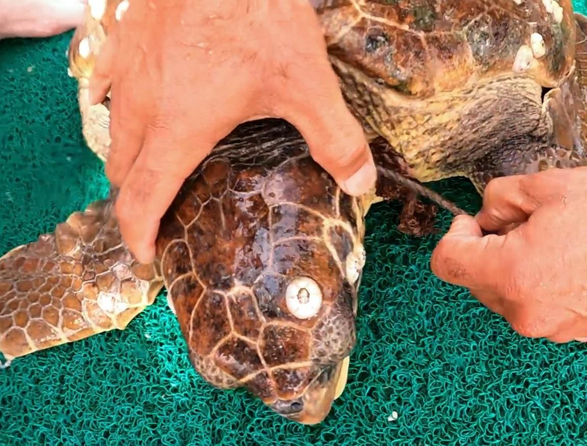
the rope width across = 0.5 cm
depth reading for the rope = 48.3 cm
